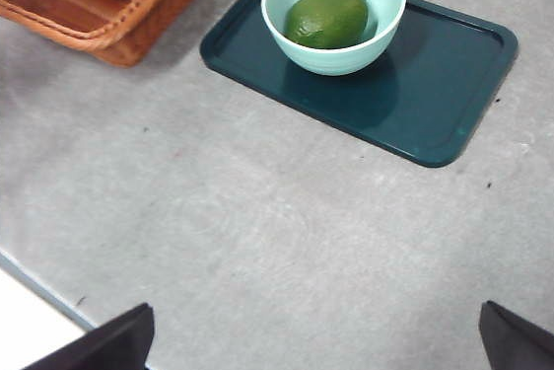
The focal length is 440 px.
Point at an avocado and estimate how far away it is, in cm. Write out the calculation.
Position in the image: (327, 16)
Edges: (287, 16), (368, 16)
Size in the image = 368 - 287 = 81 px
True size ≈ 6.9 cm
Distance from the camera = focal length × true size / size in the image = 440 × 6.9 / 81 = 37.5 cm
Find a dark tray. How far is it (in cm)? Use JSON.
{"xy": [426, 84], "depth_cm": 39.5}
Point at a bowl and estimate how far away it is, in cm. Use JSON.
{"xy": [333, 59], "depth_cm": 35.4}
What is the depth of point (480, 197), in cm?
34.9
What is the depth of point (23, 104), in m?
0.428
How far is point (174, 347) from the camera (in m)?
0.320
